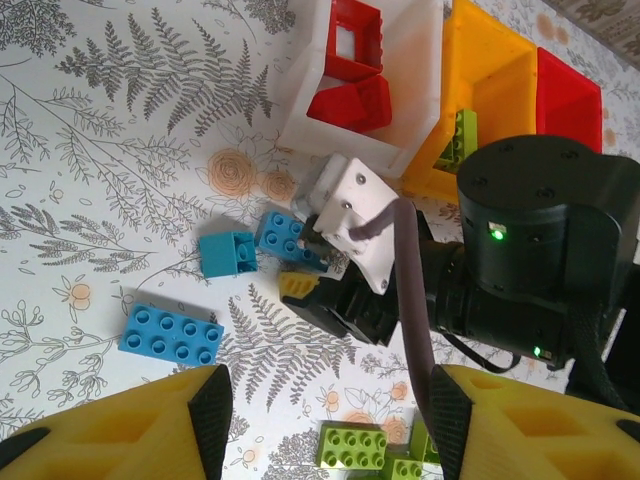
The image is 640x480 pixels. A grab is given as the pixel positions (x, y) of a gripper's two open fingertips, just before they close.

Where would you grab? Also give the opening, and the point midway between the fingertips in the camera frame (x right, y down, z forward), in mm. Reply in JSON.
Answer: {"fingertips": [[222, 208], [235, 301]], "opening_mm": 73, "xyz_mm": [-74, 11, 302]}

